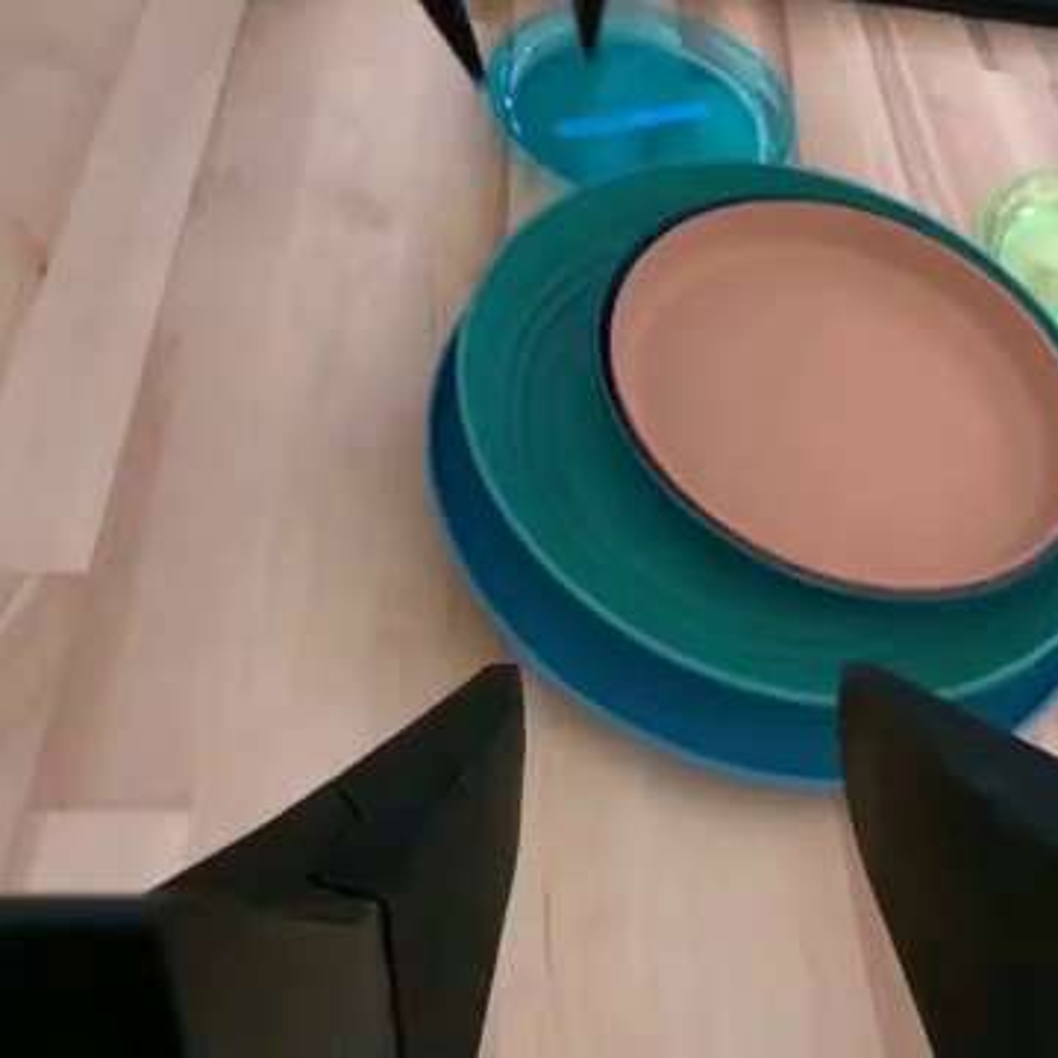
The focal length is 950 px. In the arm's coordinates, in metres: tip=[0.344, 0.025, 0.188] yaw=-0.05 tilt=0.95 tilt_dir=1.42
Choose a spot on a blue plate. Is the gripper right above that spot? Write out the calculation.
Blue plate: at (739, 733)
Where the gripper would land: (542, 972)
Error right in the picture ≈ 0.057 m
Error up in the picture ≈ 0.067 m
Picture right, in the arm's axes = (cos(yaw), sin(yaw)) = (cos(-0.05), sin(-0.05)) = (0.999, -0.050)
Picture up, in the arm's axes = (-sin(yaw), cos(yaw)) = (0.050, 0.999)
Move = error right × picture right + error up × picture up = 0.057 × (0.999, -0.050) + 0.067 × (0.050, 0.999) = (0.060, 0.064) m
Goal = tip + move = (0.344, 0.025) + (0.060, 0.064) = (0.404, 0.089) m
Distance to move = √(0.060² + 0.064²) = 0.088 m
Lined up (within 0.02 m)? 0.088 ≥ 0.02, so no
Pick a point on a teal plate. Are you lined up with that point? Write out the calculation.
Teal plate: at (750, 627)
Where the gripper would land: (542, 972)
Error right in the picture ≈ 0.057 m
Error up in the picture ≈ 0.094 m
Picture right, in the arm's axes = (cos(yaw), sin(yaw)) = (cos(-0.05), sin(-0.05)) = (0.999, -0.050)
Picture up, in the arm's axes = (-sin(yaw), cos(yaw)) = (0.050, 0.999)
Move = error right × picture right + error up × picture up = 0.057 × (0.999, -0.050) + 0.094 × (0.050, 0.999) = (0.062, 0.091) m
Goal = tip + move = (0.344, 0.025) + (0.062, 0.091) = (0.406, 0.116) m
Distance to move = √(0.062² + 0.091²) = 0.110 m
Lined up (within 0.02 m)? 0.110 ≥ 0.02, so no
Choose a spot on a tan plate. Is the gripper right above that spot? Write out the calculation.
Tan plate: at (841, 386)
Where the gripper would land: (542, 972)
Error right in the picture ≈ 0.104 m
Error up in the picture ≈ 0.205 m
Picture right, in the arm's axes = (cos(yaw), sin(yaw)) = (cos(-0.05), sin(-0.05)) = (0.999, -0.050)
Picture up, in the arm's axes = (-sin(yaw), cos(yaw)) = (0.050, 0.999)
Move = error right × picture right + error up × picture up = 0.104 × (0.999, -0.050) + 0.205 × (0.050, 0.999) = (0.114, 0.200) m
Goal = tip + move = (0.344, 0.025) + (0.114, 0.200) = (0.458, 0.225) m
Distance to move = √(0.114² + 0.200²) = 0.230 m
Lined up (within 0.02 m)? 0.230 ≥ 0.02, so no
